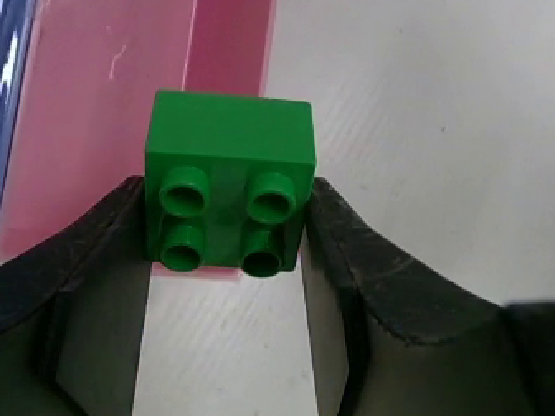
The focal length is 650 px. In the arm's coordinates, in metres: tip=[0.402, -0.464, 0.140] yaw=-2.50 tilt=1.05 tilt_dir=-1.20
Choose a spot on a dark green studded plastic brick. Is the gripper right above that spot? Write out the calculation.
Dark green studded plastic brick: pixel (232, 160)
Going straight down, the gripper lands at: (223, 190)
Offset right in the image ≈ -0.012 m
Offset up in the image ≈ 0.006 m
Image right, in the arm's axes = (cos(yaw), sin(yaw)) = (cos(-2.50), sin(-2.50)) = (-0.801, -0.598)
Image up, in the arm's axes = (-sin(yaw), cos(yaw)) = (0.598, -0.801)
Move = offset right × image right + offset up × image up = -0.012 × (-0.801, -0.598) + 0.006 × (0.598, -0.801) = (0.013, 0.002) m
Target = tip + move = (0.402, -0.464) + (0.013, 0.002) = (0.415, -0.462) m
Distance to move = √(0.013² + 0.002²) = 0.013 m
Lined up (within 0.02 m)? 0.013 < 0.02, so yes
